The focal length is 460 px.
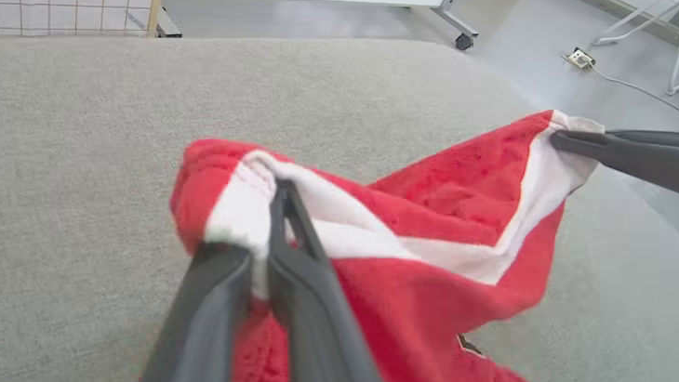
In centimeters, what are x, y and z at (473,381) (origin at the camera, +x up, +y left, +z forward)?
(-10.1, -6.9, 26.6)

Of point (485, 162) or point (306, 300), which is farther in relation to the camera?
point (485, 162)

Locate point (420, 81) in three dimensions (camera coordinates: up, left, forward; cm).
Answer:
(12.9, -9.2, 55.1)

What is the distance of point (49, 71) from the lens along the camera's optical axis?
0.974ft

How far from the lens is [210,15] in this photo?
3.890 ft

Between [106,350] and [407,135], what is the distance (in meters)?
0.324

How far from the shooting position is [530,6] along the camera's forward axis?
2.645 meters

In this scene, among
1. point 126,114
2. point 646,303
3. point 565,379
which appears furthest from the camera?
point 646,303

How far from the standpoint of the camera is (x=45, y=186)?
9.13 inches

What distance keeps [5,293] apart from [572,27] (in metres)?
2.965

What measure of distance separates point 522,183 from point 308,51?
1.027ft

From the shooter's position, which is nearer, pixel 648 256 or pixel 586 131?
pixel 586 131

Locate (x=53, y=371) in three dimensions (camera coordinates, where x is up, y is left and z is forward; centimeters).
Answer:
(-8.0, 12.4, 18.1)

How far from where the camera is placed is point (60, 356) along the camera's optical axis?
186mm

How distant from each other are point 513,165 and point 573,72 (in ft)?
6.973

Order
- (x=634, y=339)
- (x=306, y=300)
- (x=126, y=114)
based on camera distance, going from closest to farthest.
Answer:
(x=306, y=300), (x=126, y=114), (x=634, y=339)

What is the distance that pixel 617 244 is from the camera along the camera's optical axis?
484mm

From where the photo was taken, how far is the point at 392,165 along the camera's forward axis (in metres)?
0.395

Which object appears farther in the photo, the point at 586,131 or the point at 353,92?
the point at 353,92

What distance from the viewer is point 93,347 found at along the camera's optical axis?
0.640 ft

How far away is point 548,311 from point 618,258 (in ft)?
0.457

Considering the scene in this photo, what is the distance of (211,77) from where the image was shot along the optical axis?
1.242 feet

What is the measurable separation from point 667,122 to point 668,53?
117.9 centimetres
